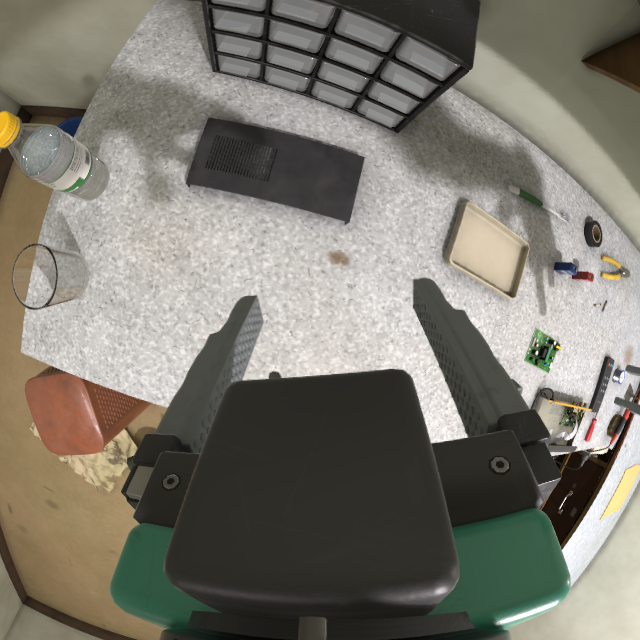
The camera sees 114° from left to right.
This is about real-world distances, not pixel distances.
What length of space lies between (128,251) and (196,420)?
386 mm

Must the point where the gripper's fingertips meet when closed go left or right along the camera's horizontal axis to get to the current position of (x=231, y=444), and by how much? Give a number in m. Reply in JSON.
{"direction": "left", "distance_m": 0.020}

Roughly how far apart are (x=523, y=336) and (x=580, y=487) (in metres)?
0.828

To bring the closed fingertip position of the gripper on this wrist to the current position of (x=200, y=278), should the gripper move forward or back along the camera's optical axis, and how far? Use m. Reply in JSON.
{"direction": "forward", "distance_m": 0.236}

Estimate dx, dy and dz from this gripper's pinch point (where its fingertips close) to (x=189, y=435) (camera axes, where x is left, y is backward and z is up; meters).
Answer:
(0.046, 0.084, -0.044)

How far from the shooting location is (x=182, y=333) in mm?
409

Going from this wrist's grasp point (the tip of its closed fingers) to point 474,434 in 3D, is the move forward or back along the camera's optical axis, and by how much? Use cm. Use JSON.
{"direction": "back", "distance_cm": 8.4}

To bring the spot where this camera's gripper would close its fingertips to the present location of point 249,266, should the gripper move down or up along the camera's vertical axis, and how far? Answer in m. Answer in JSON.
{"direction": "up", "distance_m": 0.061}

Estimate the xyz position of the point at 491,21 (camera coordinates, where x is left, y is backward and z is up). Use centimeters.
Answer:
(-23.8, -26.3, 41.5)

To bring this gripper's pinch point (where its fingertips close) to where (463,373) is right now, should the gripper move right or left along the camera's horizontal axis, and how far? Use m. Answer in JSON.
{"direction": "right", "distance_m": 0.036}

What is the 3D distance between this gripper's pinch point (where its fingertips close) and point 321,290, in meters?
0.272

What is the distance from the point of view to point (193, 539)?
27 millimetres

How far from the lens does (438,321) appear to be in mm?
121

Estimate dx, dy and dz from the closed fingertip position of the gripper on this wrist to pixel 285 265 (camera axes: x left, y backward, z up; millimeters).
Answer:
(54, -256, 63)

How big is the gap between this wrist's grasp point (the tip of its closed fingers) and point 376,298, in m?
0.297

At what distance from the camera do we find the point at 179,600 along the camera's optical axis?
0.034 metres

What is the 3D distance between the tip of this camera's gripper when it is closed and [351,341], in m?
0.294

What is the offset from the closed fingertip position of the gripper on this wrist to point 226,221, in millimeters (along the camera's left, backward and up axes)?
(132, -233, 120)

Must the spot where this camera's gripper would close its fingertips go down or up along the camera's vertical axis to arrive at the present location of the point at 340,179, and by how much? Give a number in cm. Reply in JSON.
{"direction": "up", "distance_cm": 17.8}

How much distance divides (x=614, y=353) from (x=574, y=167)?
50.7 cm
